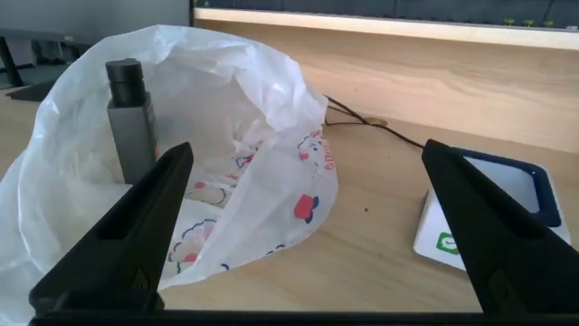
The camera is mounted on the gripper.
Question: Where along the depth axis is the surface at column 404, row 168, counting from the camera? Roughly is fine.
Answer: Approx. 41cm.

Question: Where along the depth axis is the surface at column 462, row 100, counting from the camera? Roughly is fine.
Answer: Approx. 51cm.

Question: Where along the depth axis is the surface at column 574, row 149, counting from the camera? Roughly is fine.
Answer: Approx. 47cm.

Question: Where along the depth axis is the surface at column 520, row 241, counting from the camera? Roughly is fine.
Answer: Approx. 7cm.

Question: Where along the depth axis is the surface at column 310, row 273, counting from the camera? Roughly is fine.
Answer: Approx. 25cm.

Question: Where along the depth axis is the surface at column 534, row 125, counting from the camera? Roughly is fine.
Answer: Approx. 48cm.

